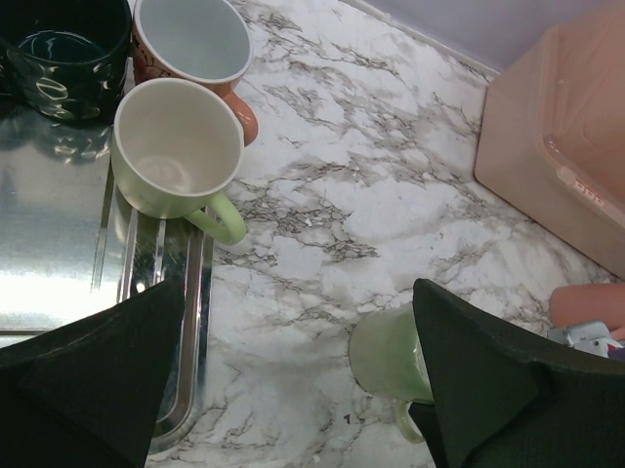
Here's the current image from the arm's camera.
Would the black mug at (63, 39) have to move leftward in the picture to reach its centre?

no

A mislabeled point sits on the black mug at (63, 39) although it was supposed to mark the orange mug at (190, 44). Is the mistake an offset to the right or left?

left

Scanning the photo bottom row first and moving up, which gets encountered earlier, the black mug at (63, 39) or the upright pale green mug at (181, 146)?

the upright pale green mug

